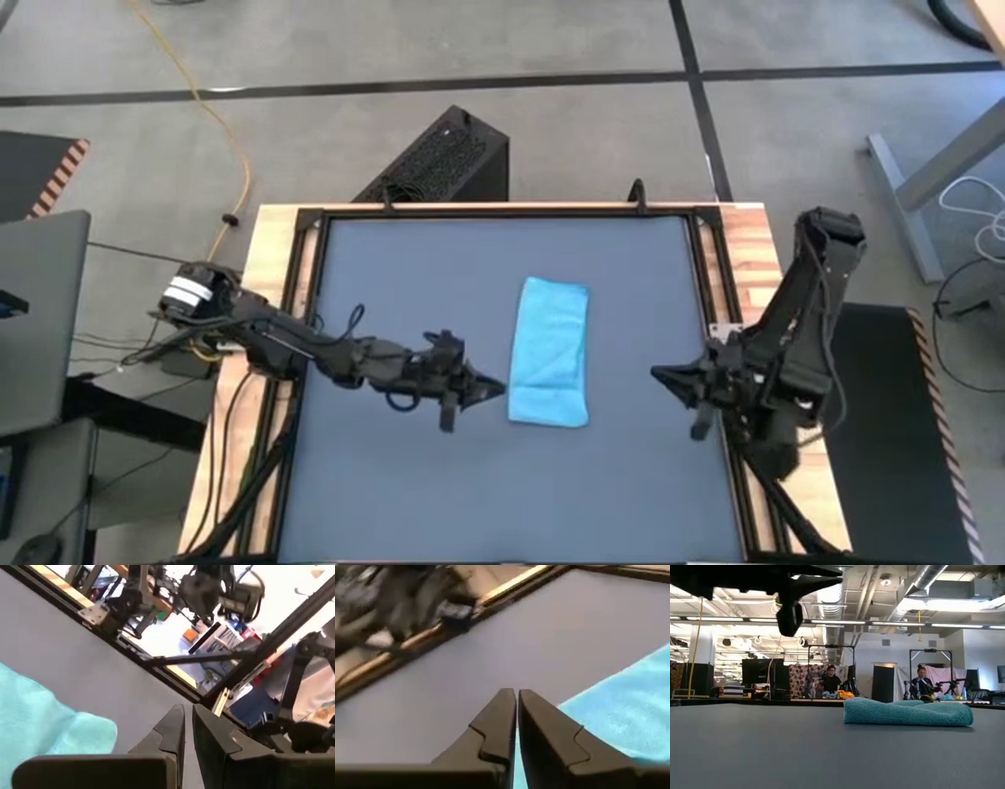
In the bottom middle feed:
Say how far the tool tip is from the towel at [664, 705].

32.4 centimeters.

